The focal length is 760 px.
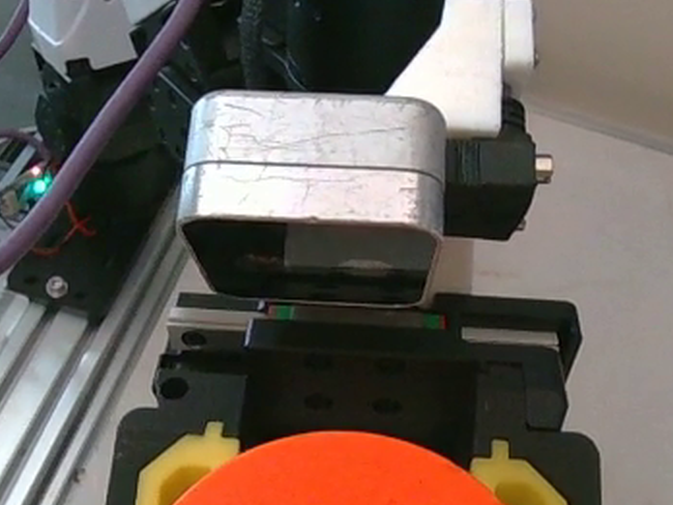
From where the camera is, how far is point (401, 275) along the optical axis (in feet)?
0.41

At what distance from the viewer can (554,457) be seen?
15.1 cm

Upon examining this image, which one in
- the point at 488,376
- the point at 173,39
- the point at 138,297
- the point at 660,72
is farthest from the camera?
the point at 660,72

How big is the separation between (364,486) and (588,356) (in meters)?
0.49

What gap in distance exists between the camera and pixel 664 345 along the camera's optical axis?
0.56m

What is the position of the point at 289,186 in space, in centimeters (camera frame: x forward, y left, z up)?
(11.3, 0.7, 1.0)

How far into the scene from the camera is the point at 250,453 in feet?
0.28

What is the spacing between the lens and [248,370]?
0.559ft

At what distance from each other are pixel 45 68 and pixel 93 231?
0.12 metres

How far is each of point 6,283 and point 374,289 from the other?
1.409ft

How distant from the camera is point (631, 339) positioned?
21.80 inches

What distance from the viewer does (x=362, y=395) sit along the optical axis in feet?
0.57

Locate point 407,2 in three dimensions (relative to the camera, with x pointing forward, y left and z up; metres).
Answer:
(0.194, -0.018, 0.062)

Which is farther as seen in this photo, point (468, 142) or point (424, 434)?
point (424, 434)

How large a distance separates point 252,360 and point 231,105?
6.9cm

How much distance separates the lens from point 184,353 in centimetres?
17.3

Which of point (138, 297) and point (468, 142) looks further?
point (138, 297)

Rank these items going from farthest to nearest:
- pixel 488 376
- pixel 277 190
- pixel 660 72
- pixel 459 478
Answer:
pixel 660 72 > pixel 488 376 > pixel 277 190 > pixel 459 478

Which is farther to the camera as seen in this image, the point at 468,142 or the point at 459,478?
the point at 468,142

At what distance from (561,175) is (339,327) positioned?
0.52 meters

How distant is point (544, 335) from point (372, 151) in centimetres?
8.0

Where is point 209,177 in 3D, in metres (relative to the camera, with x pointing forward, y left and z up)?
(0.114, 0.019, 0.011)

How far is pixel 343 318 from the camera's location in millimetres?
172
